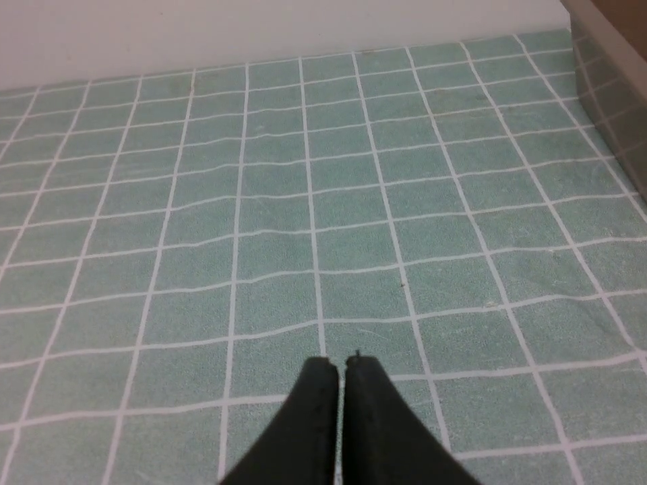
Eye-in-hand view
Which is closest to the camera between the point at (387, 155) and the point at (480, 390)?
point at (480, 390)

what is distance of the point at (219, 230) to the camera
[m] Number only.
0.374

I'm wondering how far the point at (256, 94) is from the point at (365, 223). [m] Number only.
0.196

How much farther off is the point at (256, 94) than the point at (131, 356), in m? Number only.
0.205

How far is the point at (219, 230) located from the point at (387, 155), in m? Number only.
0.130

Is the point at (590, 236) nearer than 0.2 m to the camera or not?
No

